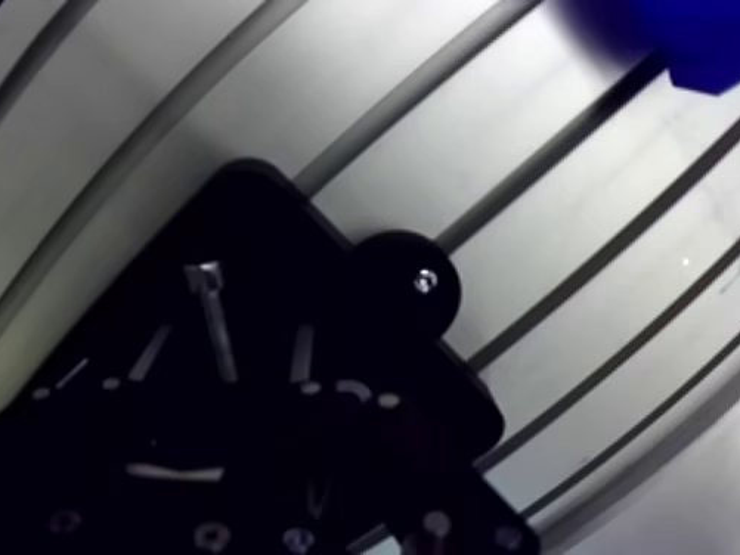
Operator: i need the depth for pixel 544,49
Use millimeters. No need to be exact.
Robot: The distance from the camera to pixel 544,49 comes out to 180 mm.
Operator: Of the two, pixel 665,158 and pixel 370,42, which is closest to the camera?
Robot: For pixel 665,158 versus pixel 370,42, closer to the camera is pixel 370,42.
Operator: Looking at this photo, what's the depth of pixel 194,143 in millimeters? No need to be exact.
Robot: Pixel 194,143 is at a depth of 177 mm.
Operator: Pixel 684,430 or pixel 556,185: which one is nearer the camera?
Robot: In the comparison between pixel 684,430 and pixel 556,185, the closer to the camera is pixel 556,185.
